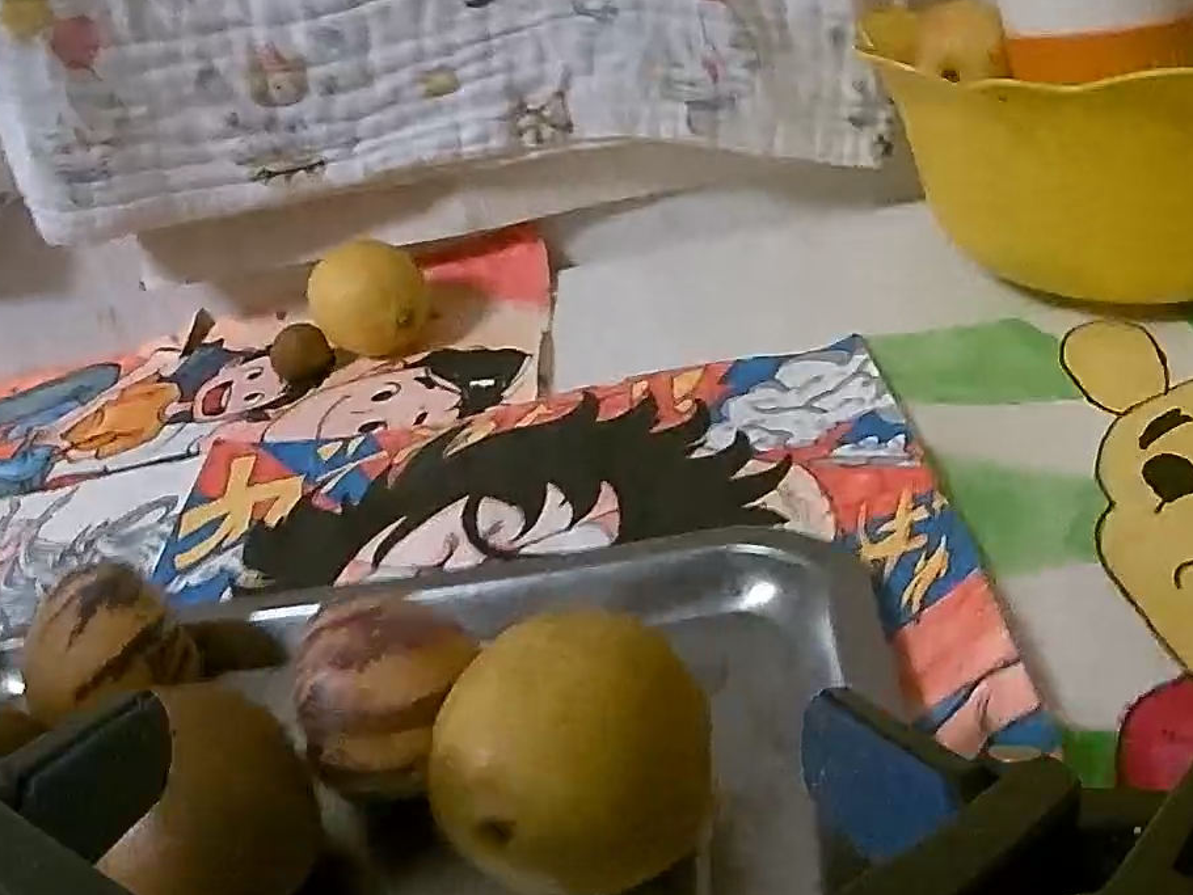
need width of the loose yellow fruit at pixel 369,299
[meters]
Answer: 0.055
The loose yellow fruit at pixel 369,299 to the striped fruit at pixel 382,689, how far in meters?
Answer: 0.274
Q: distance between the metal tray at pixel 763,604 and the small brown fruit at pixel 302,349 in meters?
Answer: 0.291
